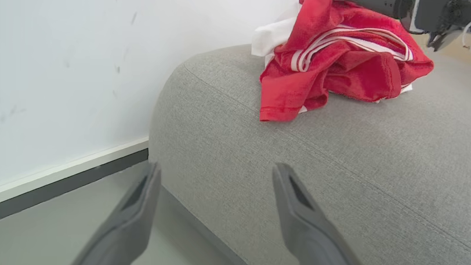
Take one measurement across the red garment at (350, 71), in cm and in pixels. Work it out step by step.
Physical span ≈ 16.5 cm
Endpoints: (283, 44), (399, 92)
Span in the image = sqrt((399 - 283)^2 + (92 - 44)^2) = 126 px
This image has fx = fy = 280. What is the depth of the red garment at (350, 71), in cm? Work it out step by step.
Depth = focal length * physical span / span in the image = 280 * 16.5 / 126 = 36.7 cm
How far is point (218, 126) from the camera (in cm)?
39.4
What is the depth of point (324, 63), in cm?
34.1
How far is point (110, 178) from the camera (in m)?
0.637
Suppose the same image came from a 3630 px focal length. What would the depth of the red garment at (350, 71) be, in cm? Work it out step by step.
Depth = focal length * physical span / span in the image = 3630 * 16.5 / 126 = 475.4 cm
